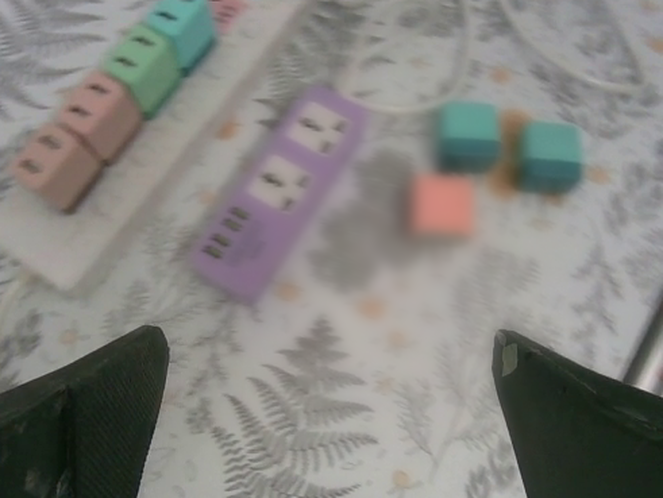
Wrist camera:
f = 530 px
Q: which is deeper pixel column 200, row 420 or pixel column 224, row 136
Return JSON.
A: {"estimate": "pixel column 224, row 136"}
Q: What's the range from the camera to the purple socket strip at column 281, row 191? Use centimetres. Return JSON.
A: {"estimate_cm": 35.5}
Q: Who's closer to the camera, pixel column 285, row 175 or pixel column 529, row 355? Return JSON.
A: {"estimate": "pixel column 529, row 355"}
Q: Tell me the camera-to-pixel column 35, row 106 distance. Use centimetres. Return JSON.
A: {"estimate_cm": 40.1}
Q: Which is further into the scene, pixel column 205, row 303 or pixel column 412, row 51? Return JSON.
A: {"estimate": "pixel column 412, row 51"}
